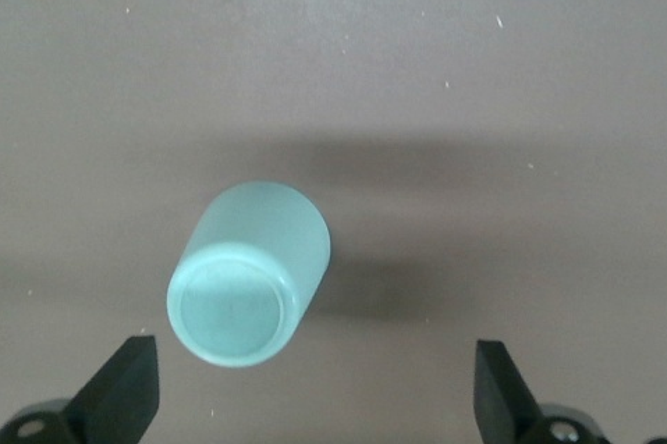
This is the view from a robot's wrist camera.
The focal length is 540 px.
Q: vertical distance from gripper axis to the smooth light blue cup (tool frame)?
A: up: 9 mm
Q: What's the depth of the smooth light blue cup in this frame?
A: 221 mm
Q: how far is the smooth light blue cup off the gripper centerline, left or right?
A: left: 31 mm
